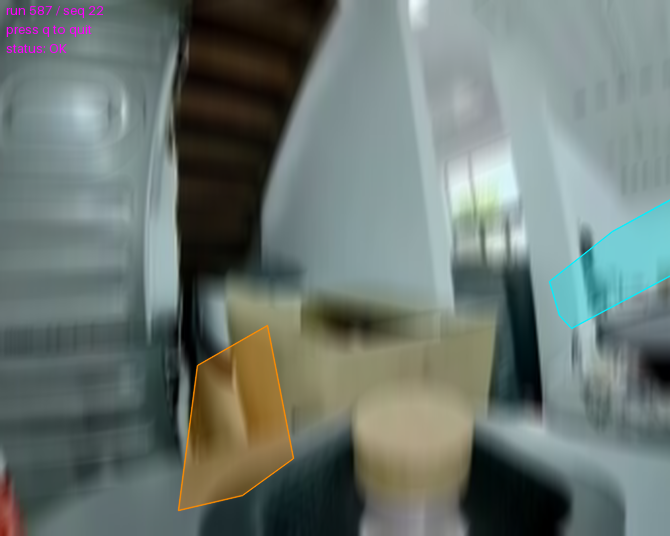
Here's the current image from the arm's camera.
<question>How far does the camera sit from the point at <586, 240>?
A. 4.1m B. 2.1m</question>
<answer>A</answer>
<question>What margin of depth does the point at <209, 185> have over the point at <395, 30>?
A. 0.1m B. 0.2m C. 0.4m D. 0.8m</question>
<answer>D</answer>
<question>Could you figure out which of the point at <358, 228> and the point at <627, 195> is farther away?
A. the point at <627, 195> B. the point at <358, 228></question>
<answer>A</answer>
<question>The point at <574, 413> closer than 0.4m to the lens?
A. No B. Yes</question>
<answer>A</answer>
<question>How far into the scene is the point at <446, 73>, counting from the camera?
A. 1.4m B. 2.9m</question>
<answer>B</answer>
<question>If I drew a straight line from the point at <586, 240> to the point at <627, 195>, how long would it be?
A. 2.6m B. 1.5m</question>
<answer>B</answer>
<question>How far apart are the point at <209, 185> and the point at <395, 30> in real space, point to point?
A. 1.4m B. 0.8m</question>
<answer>A</answer>
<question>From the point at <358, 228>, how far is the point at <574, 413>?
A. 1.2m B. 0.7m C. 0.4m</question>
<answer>A</answer>
